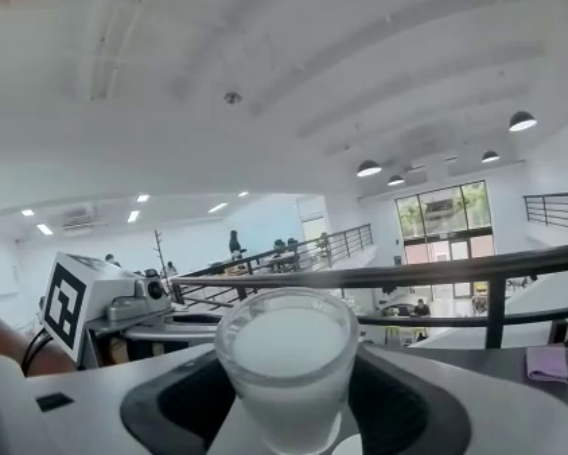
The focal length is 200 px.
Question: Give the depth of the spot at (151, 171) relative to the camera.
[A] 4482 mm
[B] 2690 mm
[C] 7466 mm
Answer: B

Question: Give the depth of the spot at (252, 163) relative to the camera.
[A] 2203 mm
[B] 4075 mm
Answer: B

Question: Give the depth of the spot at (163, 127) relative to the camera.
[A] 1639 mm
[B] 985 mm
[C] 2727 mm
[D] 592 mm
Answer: C

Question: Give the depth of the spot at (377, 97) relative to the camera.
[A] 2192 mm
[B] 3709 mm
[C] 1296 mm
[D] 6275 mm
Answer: B

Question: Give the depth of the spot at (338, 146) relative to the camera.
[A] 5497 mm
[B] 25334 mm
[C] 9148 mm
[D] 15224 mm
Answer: A

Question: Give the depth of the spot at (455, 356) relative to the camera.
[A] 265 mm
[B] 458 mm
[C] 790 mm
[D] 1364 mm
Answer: B

